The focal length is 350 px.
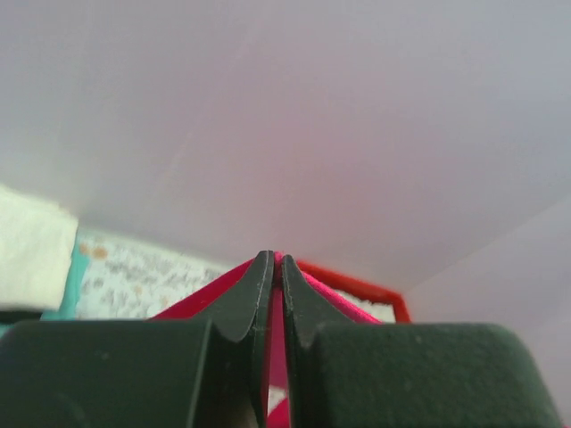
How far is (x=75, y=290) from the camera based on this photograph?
60.7 cm

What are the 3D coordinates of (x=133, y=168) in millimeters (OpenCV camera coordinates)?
(-268, -89, 645)

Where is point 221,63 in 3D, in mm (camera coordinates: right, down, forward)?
(-84, -229, 518)

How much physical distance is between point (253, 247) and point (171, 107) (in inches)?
15.99

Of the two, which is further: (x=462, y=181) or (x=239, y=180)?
(x=462, y=181)

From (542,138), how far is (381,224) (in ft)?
1.184

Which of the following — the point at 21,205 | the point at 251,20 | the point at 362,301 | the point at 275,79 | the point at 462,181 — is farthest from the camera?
the point at 362,301

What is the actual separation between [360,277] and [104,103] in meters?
0.791

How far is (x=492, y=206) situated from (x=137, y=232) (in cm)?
83.0

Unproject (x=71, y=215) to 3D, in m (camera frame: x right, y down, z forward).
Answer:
(-0.425, -0.004, 0.713)

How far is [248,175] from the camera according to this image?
687mm

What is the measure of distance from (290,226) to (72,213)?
0.463m

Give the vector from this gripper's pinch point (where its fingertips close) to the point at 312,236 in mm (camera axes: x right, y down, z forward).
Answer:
(85, 30, 706)

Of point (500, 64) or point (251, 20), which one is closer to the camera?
point (251, 20)

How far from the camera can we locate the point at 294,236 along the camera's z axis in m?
0.847

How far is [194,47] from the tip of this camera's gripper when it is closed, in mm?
450

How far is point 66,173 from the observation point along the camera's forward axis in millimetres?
635

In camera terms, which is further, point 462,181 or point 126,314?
point 462,181

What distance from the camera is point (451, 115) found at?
62.5cm

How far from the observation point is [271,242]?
856 mm

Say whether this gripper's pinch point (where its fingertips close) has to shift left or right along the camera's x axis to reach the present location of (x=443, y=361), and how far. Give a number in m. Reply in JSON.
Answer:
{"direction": "right", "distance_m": 0.016}

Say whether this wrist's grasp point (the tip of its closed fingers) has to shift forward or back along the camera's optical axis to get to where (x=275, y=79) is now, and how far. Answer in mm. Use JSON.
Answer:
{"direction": "forward", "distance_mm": 396}

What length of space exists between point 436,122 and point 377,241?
35.3cm

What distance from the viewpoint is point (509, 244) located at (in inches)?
35.20

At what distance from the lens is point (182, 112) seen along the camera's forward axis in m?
0.570

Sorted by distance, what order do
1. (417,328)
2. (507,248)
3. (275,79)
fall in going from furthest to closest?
(507,248) > (275,79) > (417,328)

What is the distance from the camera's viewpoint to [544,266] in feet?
2.675
